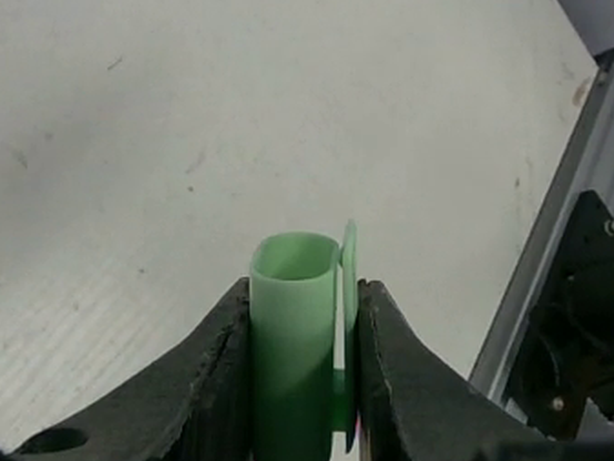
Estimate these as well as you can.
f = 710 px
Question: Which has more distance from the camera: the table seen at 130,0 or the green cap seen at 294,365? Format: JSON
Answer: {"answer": "table"}

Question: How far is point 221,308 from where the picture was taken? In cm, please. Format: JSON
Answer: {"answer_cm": 12.3}

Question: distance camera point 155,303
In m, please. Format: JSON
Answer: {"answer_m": 0.318}

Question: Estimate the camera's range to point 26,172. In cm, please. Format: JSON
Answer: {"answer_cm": 29.2}

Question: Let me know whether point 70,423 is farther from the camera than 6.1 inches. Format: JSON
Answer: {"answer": false}

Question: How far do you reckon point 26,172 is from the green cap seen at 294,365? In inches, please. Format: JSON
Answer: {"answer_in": 8.3}

